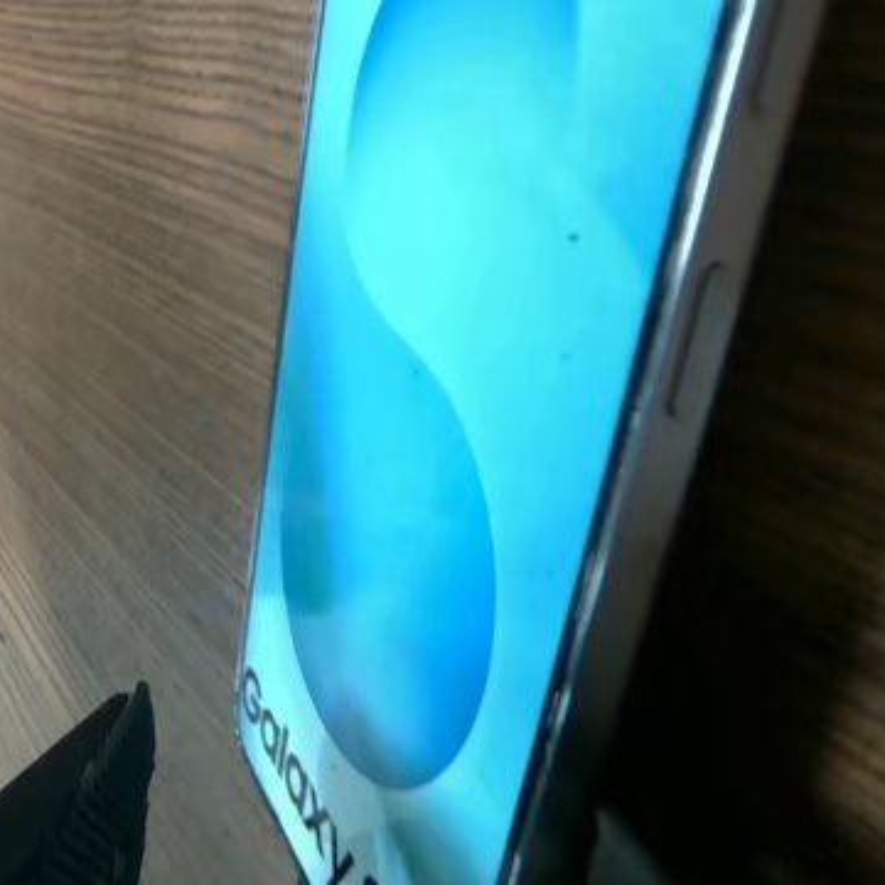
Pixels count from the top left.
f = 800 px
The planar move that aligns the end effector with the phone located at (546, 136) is 0.7 in to the right and 2.6 in up.
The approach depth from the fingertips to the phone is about 0.2 in.
